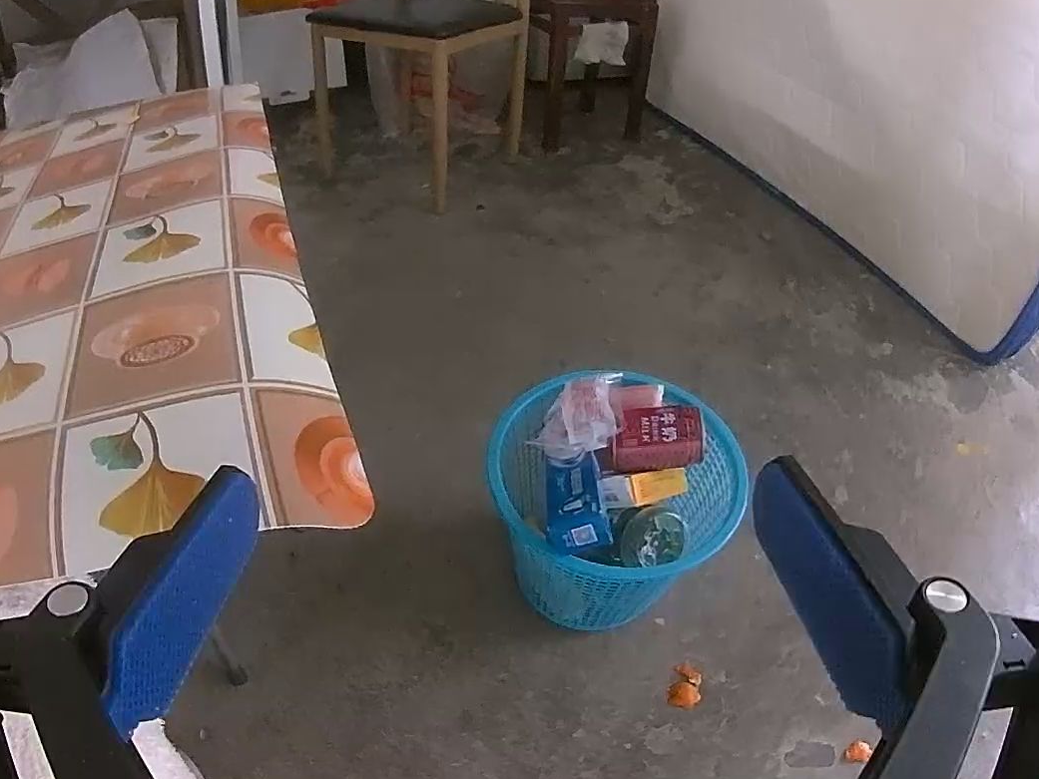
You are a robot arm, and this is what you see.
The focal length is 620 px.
- Any idea how wide the red milk can is in metres? Roughly is fine. Digits only.
= 0.06
- From this vantage point, how far off is the blue carton in metres? Roughly is fine. Digits only.
= 0.48
- Compute the depth of the red milk can in camera coordinates. Measure in metres. Roughly is fine. Digits only.
= 0.56
